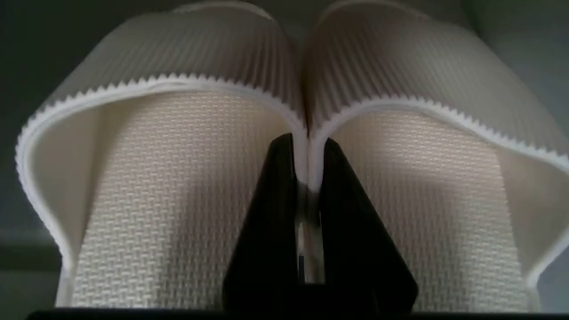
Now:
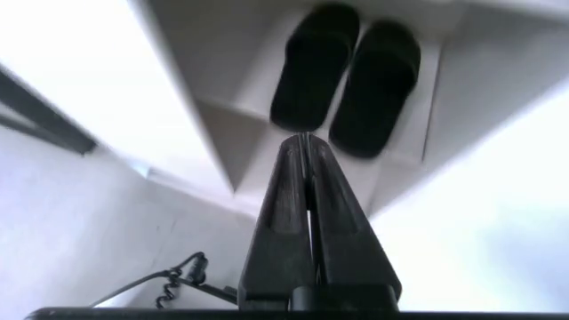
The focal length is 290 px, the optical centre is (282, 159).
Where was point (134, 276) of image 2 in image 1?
out of view
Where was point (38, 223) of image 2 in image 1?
out of view
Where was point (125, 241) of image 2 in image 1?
out of view
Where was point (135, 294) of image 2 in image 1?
out of view
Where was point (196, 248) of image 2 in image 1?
out of view
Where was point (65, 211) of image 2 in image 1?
out of view
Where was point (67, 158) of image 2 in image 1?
out of view
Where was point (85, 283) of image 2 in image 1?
out of view
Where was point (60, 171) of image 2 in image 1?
out of view
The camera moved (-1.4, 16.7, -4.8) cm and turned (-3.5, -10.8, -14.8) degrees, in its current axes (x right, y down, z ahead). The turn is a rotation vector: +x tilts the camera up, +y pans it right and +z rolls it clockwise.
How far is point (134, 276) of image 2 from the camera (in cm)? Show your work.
Match in image 1: out of view, so can't triangulate
Depth ~ 72.9 cm
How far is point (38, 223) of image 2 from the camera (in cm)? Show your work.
Match in image 1: out of view, so can't triangulate
Depth ~ 77.6 cm
